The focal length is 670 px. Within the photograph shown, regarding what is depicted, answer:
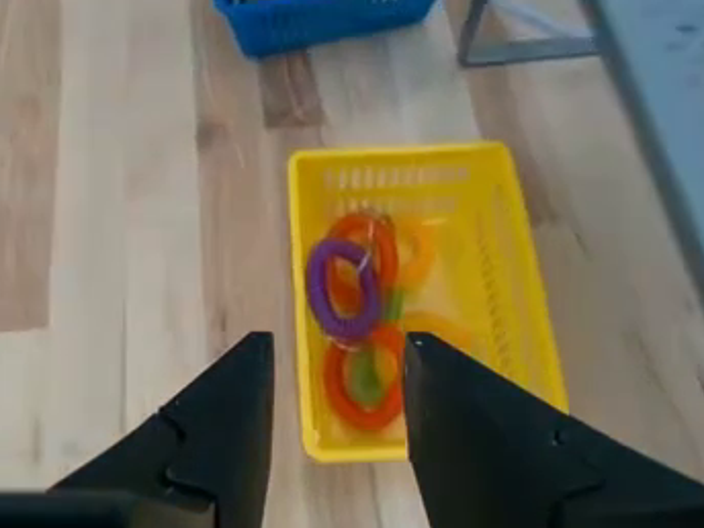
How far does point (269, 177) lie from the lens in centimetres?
39.8

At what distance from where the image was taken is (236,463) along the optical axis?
2.60 inches

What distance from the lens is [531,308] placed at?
1.047 feet

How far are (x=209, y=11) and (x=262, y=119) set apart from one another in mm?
101

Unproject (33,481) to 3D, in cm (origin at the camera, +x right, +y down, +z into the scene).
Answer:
(-15.9, 10.9, 31.7)

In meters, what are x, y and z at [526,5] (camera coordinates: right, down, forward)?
(0.118, -0.177, 0.462)

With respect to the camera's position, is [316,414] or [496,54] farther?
[496,54]

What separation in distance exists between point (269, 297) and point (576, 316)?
16.7 cm

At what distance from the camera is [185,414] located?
0.235 ft

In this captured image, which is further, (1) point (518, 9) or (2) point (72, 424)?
(1) point (518, 9)

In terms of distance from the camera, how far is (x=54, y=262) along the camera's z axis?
36.5 cm

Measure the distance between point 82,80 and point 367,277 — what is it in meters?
0.24

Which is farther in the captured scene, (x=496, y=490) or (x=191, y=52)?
(x=191, y=52)

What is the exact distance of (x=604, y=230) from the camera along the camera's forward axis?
39.8cm

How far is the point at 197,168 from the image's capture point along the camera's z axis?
397 mm

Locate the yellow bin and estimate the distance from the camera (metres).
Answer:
(520,285), 0.327 metres

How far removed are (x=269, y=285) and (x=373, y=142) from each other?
0.374ft

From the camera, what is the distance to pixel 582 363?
365mm
